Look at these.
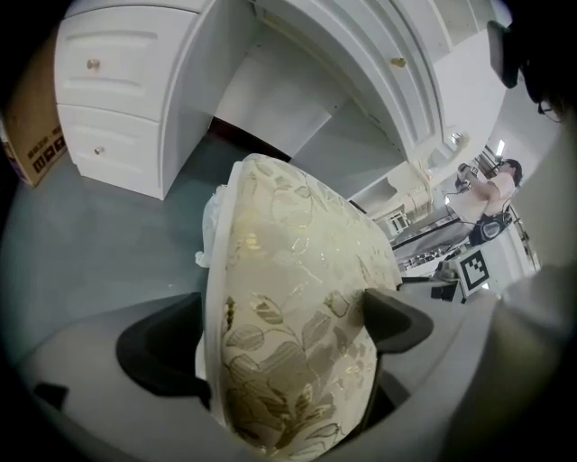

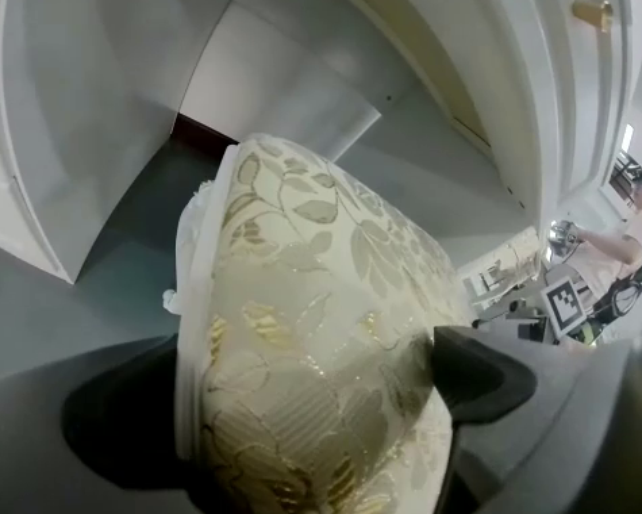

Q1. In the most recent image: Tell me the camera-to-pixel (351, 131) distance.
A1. ~749 mm

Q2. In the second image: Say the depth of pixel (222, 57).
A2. ~489 mm

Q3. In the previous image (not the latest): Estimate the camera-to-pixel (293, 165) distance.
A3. ~871 mm

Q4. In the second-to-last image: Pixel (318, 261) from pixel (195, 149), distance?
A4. ~792 mm

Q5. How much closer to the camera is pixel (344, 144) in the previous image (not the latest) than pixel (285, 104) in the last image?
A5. 158 mm

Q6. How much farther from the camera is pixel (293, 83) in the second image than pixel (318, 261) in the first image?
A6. 537 mm

